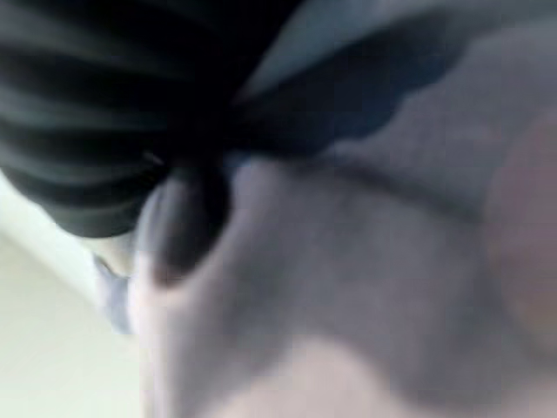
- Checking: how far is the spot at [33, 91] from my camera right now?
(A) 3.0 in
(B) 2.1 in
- (A)
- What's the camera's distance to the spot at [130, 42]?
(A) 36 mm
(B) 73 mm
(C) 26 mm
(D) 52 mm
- (B)
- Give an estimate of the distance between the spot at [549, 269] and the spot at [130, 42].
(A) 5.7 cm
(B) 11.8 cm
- (B)
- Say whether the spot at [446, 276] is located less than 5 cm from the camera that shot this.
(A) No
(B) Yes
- (A)
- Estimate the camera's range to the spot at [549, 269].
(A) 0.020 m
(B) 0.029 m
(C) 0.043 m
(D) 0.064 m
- (D)
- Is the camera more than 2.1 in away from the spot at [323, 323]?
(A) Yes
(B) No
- (A)
